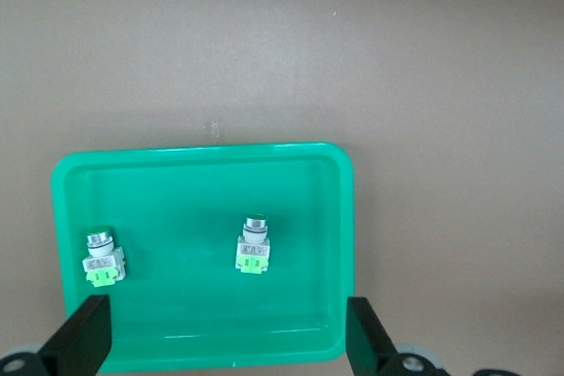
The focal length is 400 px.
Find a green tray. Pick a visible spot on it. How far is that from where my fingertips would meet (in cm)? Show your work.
Where the fingertips would meet: pixel (230, 305), depth ≈ 16.4 cm
Green tray: pixel (175, 206), depth ≈ 47.1 cm
Ahead = object depth - fingertip depth = 47.1 - 16.4 = 30.7 cm
Right of the fingertips ≈ -8.4 cm
Down from the fingertips ≈ -0.1 cm
Total distance = √(ahead² + right² + down²) = √(30.7² + (-8.4)² + (-0.1)²) = 31.8 cm
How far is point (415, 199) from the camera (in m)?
0.48
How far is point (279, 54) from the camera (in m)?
0.45
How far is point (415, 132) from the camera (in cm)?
46.7
